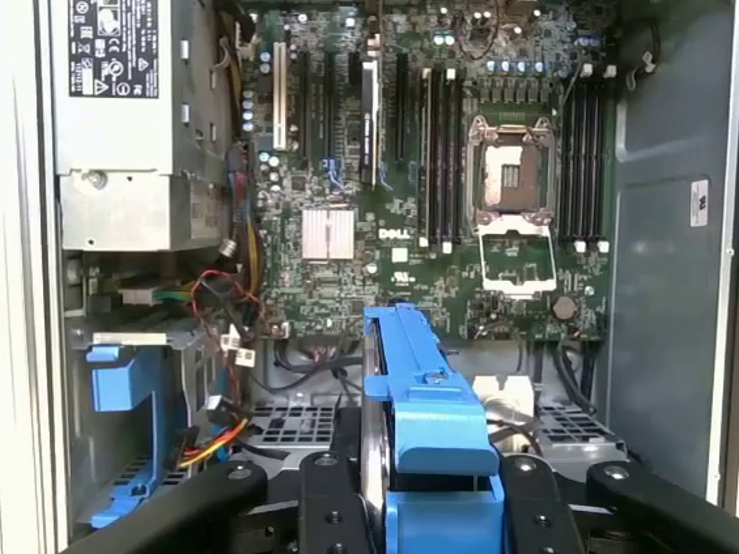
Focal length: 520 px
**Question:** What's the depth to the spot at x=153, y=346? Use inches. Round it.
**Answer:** 14

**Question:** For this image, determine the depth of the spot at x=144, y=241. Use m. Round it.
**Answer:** 0.30

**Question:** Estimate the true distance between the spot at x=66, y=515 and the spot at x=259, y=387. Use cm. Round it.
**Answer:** 19

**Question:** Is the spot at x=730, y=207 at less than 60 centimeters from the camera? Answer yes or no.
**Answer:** yes

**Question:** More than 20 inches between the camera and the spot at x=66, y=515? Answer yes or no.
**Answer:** no

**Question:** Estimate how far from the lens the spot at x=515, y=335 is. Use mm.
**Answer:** 475

